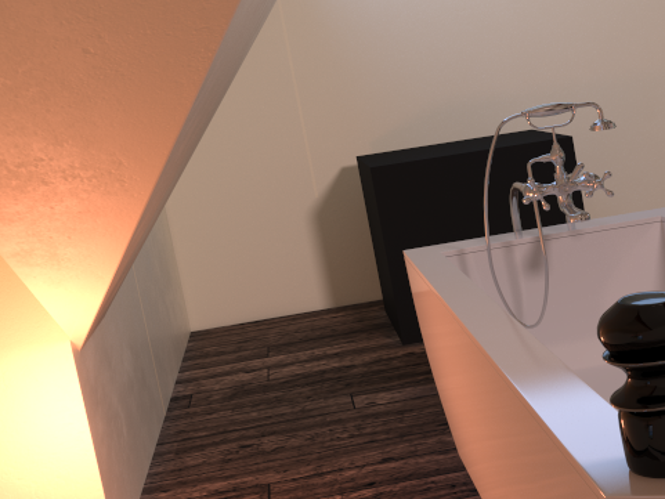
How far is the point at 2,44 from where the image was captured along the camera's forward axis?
1.88 m

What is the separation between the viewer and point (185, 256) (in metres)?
6.20

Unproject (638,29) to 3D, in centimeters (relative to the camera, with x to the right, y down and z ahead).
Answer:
(157, -113, 616)

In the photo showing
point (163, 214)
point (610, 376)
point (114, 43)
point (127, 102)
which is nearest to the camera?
point (114, 43)

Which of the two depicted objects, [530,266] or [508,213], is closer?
[530,266]

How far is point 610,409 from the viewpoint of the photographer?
5.54 ft

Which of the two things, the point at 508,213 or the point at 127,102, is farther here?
the point at 508,213

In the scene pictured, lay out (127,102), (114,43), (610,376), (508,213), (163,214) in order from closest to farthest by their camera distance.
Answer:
(114,43), (127,102), (610,376), (508,213), (163,214)

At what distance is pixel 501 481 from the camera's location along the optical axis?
2364 millimetres

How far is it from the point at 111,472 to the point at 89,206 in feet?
3.89

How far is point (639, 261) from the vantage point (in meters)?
3.31

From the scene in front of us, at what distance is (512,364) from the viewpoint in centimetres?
202

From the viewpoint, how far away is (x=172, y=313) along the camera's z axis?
559cm

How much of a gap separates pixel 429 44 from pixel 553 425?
15.2 feet

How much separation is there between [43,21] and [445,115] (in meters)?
4.45

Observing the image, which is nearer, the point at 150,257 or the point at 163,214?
the point at 150,257

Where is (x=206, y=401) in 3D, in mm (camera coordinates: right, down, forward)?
(-478, 583, 4820)

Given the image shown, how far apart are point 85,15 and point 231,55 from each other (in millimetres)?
780

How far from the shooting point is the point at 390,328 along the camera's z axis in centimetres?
557

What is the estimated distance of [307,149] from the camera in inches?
242

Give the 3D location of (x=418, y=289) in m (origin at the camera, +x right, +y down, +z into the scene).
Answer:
(0.23, 0.10, 3.22)

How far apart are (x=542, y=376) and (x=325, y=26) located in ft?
14.4

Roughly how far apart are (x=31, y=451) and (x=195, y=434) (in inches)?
46.9
